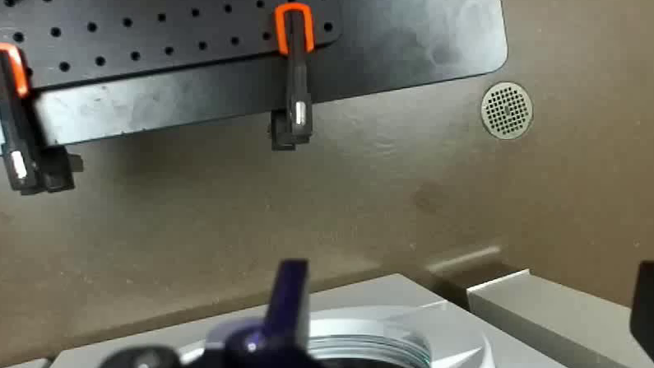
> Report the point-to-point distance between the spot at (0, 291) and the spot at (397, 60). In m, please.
1.02 m.
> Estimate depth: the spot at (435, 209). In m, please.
1.40 m.
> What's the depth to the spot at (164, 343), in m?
1.18 m.
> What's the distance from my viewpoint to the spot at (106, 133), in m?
0.49 m.
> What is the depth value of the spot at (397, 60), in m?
0.54 m.
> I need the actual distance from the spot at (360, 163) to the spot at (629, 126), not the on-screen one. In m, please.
0.71 m.
